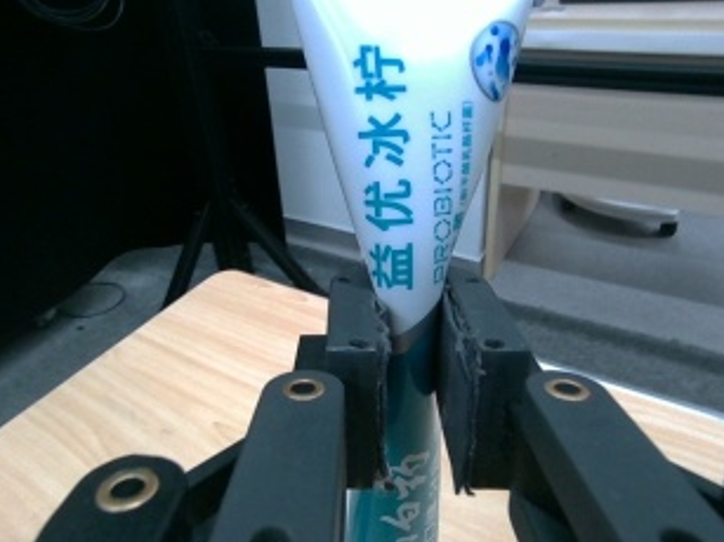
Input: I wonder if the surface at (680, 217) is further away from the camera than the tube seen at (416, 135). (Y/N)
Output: Y
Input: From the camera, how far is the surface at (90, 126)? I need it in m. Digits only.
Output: 1.433
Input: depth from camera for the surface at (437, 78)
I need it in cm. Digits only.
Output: 7.5
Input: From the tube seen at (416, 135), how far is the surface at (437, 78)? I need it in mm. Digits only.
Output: 9
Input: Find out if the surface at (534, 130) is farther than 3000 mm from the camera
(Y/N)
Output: N
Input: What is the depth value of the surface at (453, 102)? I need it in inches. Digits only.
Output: 3.0
